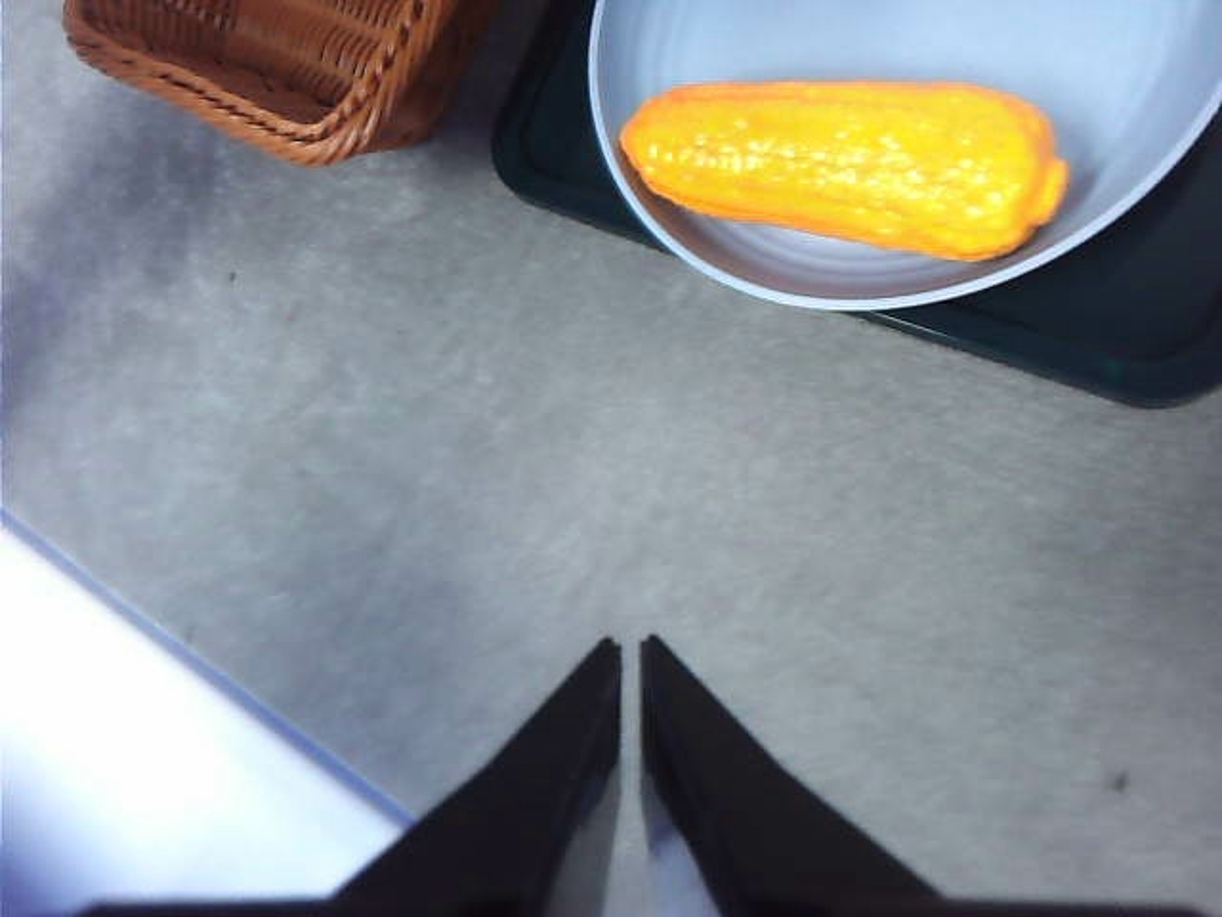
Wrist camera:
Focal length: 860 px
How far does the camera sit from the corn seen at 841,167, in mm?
~251 mm.
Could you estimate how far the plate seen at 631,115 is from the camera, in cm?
~30 cm.
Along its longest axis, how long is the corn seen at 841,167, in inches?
~5 in.
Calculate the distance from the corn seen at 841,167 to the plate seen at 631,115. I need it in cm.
~9 cm.
